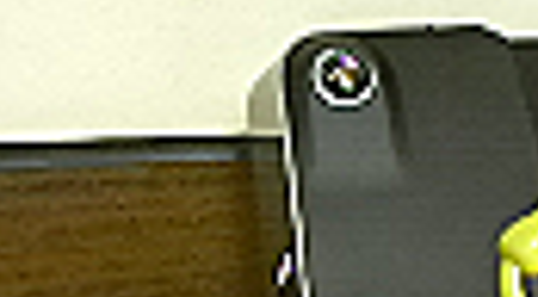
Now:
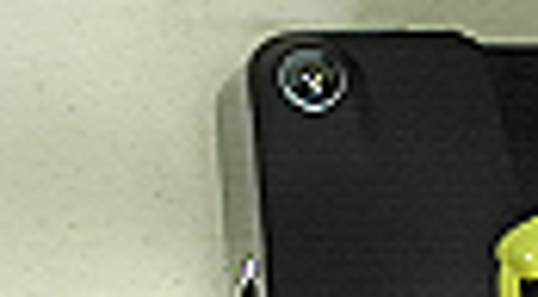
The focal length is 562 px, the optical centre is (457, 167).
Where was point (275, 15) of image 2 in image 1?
[301, 13]
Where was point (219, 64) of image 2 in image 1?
[248, 63]
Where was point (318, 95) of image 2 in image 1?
[350, 92]
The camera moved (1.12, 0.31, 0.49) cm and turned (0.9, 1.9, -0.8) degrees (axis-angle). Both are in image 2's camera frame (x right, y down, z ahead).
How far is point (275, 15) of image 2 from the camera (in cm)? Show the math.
Same point in image 1: (301, 13)
Lens distortion: small
With the camera's turn undone = (301, 13) rotated by (-0.9, -1.9, 0.8) degrees = (284, 19)
Disparity in x = 284 - 275 = 9 px, too small to triangulate
Depth: about 79.8 cm
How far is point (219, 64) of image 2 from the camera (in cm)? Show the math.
Same point in image 1: (248, 63)
Lens distortion: small
With the camera's turn undone = (248, 63) rotated by (-0.9, -1.9, 0.8) degrees = (229, 68)
Disparity in x = 229 - 219 = 10 px
Pixels from centre = 229 - 457 = -228 px
Depth = (focal length * move right - pixels from centre * move ahead) / disparity = (562 * 1.12 - (-228) * 0.49) / 10 = (629.44 - (-111.72)) / 10 = 741.16 / 10 = 74.1 cm
